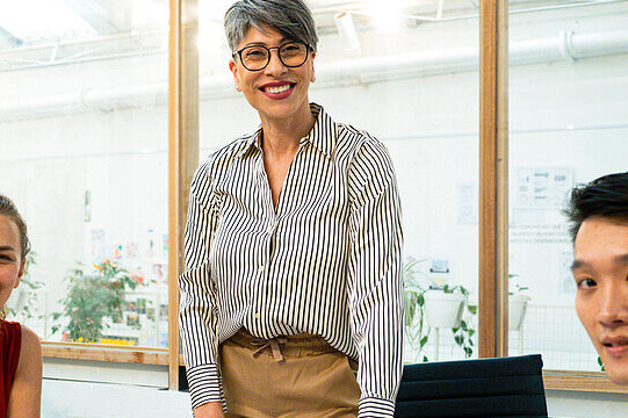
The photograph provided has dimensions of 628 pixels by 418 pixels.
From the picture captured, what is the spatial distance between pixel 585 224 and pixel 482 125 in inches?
94.6

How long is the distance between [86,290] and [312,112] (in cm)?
247

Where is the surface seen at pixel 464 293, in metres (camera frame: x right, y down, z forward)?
(0.59, 0.34, 3.66)

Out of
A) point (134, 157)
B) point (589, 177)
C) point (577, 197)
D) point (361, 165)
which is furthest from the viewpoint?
point (134, 157)

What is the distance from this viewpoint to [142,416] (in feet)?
13.3

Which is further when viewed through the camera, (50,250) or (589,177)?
(50,250)

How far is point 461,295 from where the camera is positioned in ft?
12.0

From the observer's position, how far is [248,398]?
2.08 m

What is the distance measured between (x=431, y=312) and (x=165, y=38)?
1807 millimetres

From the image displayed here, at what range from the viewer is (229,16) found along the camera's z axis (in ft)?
7.09

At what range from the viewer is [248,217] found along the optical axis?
2.17 m

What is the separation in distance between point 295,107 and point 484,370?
0.91 meters

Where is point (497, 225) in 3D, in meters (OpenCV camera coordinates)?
(0.71, 0.07, 3.61)

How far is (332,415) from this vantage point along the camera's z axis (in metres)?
2.05

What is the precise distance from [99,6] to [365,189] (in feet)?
9.25

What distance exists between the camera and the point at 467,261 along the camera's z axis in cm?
366

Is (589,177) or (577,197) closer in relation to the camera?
(577,197)

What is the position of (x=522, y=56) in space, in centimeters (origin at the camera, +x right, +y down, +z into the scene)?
(81, -59, 369)

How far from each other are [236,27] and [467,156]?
1.78m

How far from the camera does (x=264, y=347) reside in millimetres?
2091

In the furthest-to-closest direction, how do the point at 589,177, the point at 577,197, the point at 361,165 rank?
1. the point at 589,177
2. the point at 361,165
3. the point at 577,197

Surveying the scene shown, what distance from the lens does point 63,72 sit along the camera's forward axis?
455cm

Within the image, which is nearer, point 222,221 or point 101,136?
point 222,221
